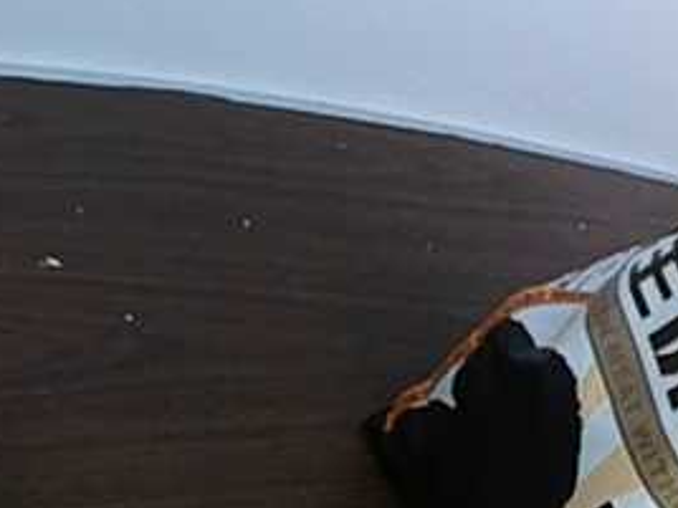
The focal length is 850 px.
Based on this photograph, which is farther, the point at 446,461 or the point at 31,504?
the point at 446,461

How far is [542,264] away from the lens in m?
0.675

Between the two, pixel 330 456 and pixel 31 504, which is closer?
pixel 31 504

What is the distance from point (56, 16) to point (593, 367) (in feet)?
1.459

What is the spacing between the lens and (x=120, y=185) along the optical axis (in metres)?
0.525

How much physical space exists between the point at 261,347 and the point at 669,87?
582 millimetres

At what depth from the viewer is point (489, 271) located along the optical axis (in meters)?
0.636

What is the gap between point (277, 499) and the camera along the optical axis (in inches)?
16.43

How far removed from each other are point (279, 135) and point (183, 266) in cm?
17.5

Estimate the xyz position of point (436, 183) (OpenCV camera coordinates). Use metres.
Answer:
(0.078, -0.058, 0.687)

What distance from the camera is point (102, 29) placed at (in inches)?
23.34

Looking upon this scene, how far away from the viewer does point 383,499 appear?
445 millimetres

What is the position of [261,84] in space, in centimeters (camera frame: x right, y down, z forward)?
(-6.2, -13.8, 68.1)

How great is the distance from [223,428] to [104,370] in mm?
69

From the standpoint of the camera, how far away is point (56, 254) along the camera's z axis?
465 mm

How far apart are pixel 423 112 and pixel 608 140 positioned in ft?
0.778

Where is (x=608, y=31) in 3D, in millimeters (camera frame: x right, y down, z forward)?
(251, -214, 761)

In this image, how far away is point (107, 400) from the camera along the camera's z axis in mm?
414

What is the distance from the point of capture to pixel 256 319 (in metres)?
0.497

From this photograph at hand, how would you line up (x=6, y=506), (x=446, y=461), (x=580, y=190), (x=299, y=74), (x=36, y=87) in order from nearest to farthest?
(x=6, y=506) < (x=446, y=461) < (x=36, y=87) < (x=299, y=74) < (x=580, y=190)

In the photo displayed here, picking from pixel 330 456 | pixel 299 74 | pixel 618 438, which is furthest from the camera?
pixel 299 74

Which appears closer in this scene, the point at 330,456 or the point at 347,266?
the point at 330,456

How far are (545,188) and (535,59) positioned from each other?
0.120m
